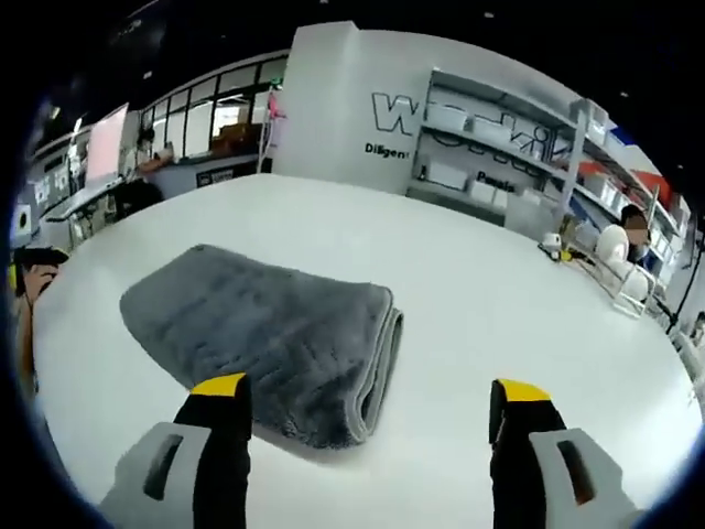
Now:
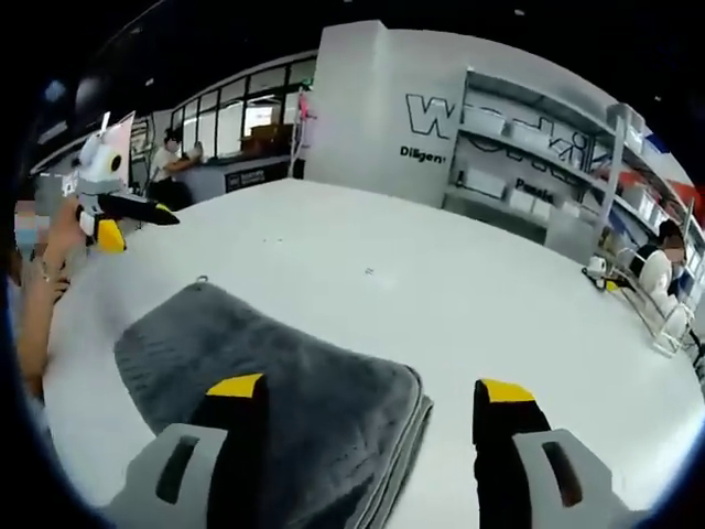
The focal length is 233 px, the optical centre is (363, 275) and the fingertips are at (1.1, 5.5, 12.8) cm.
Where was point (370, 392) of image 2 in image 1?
[353, 296]
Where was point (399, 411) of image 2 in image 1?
[377, 309]
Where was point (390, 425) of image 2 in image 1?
[372, 319]
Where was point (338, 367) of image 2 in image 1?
[327, 285]
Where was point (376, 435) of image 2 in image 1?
[362, 324]
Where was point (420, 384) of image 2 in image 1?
[391, 295]
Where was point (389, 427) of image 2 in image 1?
[371, 320]
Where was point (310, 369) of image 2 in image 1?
[304, 289]
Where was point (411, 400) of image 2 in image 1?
[385, 303]
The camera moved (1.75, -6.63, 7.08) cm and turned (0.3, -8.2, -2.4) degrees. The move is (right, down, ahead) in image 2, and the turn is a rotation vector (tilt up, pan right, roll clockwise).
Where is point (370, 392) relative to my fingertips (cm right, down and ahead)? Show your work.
In image 1: (353, 296)
Lens distortion: too large to triangulate
Depth by eye ≈ 16.3 cm
Right of the camera ≈ 0.5 cm
Down from the camera ≈ 9.0 cm
Offset = (right, down, depth) - fingertips = (0.5, 9.0, 16.3) - (1.1, 5.5, 12.8) = (-0.6, 3.5, 3.5) cm
Between the fingers? no
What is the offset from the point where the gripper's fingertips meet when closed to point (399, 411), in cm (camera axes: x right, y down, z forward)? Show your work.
In image 1: (377, 309)
Lens distortion: too large to triangulate
Depth by eye ≈ 15.2 cm
Right of the camera ≈ 2.7 cm
Down from the camera ≈ 10.2 cm
Offset = (right, down, depth) - fingertips = (2.7, 10.2, 15.2) - (1.1, 5.5, 12.8) = (1.6, 4.7, 2.4) cm
Between the fingers? no
